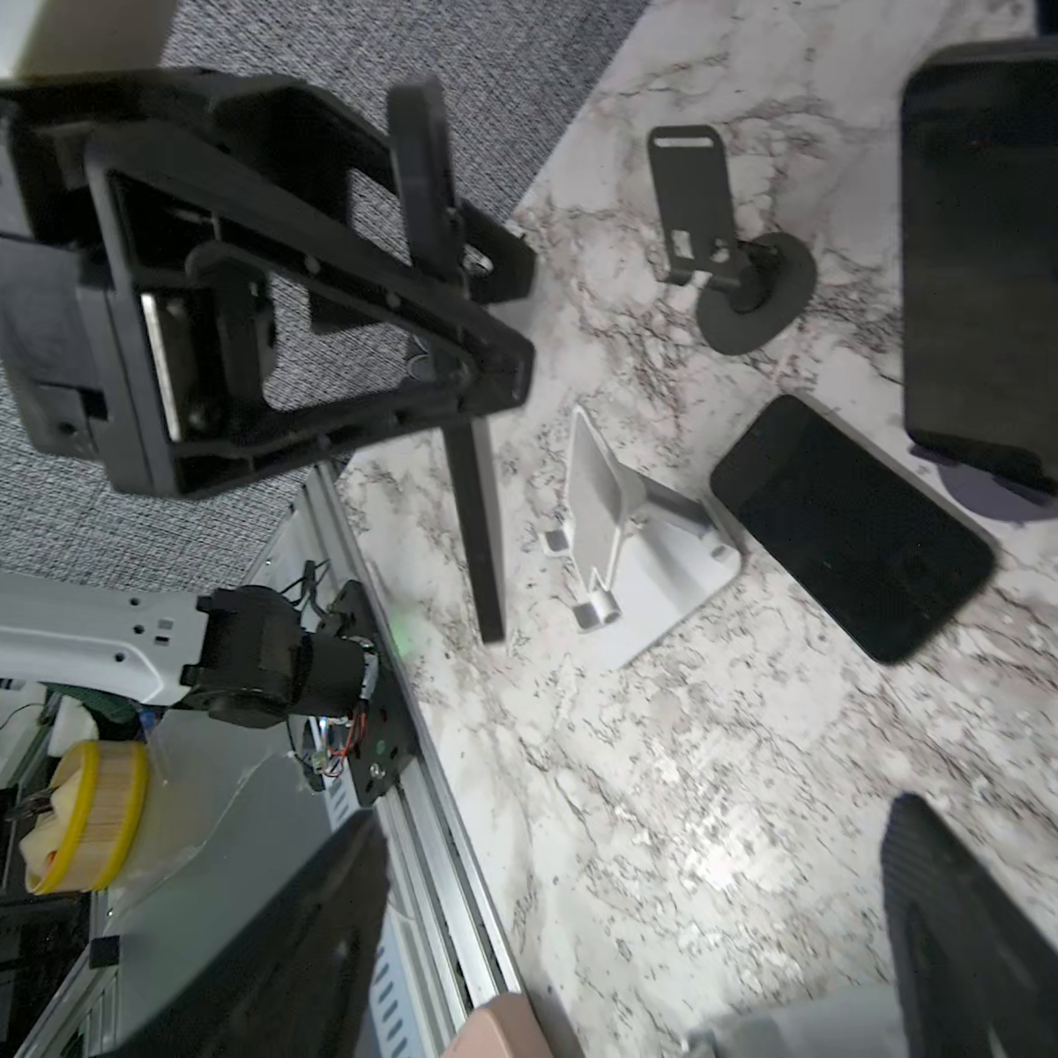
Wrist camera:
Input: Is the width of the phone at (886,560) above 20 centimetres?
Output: Nope.
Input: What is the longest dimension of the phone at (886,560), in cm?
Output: 14.4 centimetres.
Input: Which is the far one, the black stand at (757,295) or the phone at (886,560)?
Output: The black stand.
